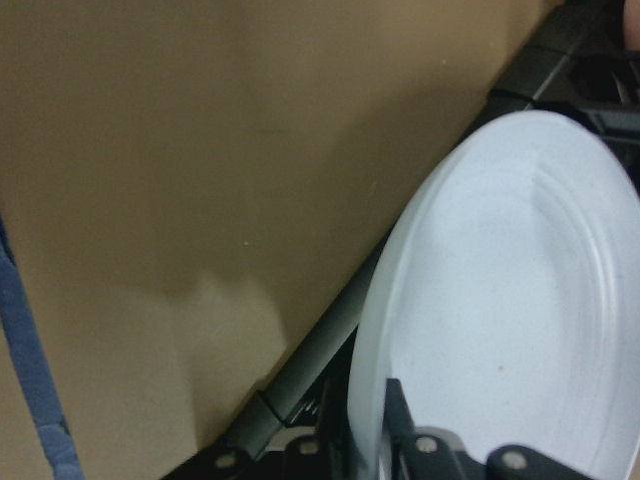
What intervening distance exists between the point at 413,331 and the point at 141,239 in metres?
0.107

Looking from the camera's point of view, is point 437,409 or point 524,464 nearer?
point 524,464

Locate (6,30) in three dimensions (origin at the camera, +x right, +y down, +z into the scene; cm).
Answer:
(-9.0, -6.0, 13.4)

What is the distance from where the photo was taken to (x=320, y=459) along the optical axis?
0.109 m

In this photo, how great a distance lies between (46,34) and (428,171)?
5.76 inches

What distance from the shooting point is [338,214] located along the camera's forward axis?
0.190 metres

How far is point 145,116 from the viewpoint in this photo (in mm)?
154

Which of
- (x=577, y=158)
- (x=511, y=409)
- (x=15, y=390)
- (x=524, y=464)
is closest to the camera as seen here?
(x=524, y=464)

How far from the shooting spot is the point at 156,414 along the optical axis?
185 mm

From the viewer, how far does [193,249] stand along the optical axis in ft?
0.565

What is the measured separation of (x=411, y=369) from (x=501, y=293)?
5.7cm

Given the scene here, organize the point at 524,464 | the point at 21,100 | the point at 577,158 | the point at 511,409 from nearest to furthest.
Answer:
the point at 524,464
the point at 21,100
the point at 577,158
the point at 511,409

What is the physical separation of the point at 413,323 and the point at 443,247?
0.107ft

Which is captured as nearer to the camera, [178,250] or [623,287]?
[178,250]

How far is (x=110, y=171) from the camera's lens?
15.5cm

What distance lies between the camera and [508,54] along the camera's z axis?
20.1 centimetres

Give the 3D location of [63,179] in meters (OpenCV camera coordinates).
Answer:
(-0.083, -0.020, 0.150)

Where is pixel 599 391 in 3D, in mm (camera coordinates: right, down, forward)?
(139, 75, 230)

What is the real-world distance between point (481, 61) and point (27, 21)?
6.52 inches

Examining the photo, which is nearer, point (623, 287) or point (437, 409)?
point (437, 409)

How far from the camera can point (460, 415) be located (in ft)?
0.661

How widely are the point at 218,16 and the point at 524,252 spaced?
158 mm

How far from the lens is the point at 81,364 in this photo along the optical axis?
0.168 meters
